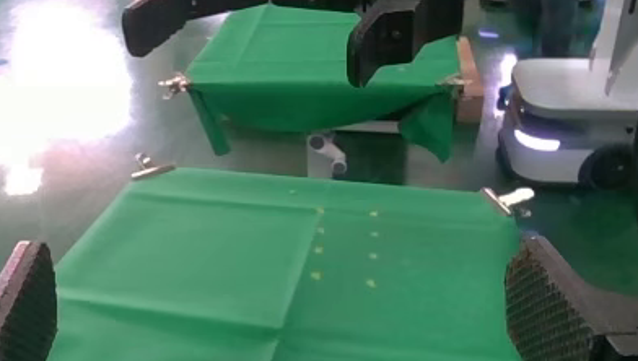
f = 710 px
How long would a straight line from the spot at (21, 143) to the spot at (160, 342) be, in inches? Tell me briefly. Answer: A string stretched from the spot at (21, 143) to the spot at (160, 342) would measure 80.3in.
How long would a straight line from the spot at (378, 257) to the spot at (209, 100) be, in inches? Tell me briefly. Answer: A string stretched from the spot at (378, 257) to the spot at (209, 100) would measure 26.5in.
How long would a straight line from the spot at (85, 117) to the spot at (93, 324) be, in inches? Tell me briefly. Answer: A string stretched from the spot at (85, 117) to the spot at (93, 324) would measure 84.9in.
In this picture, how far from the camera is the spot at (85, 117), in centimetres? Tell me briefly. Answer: The spot at (85, 117) is at a depth of 275.7cm.
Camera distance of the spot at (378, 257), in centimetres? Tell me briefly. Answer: Seen from the camera, the spot at (378, 257) lies at a depth of 90.7cm.
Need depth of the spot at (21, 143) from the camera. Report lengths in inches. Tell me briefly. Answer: Relative to the camera, the spot at (21, 143) sits at a depth of 99.6in.
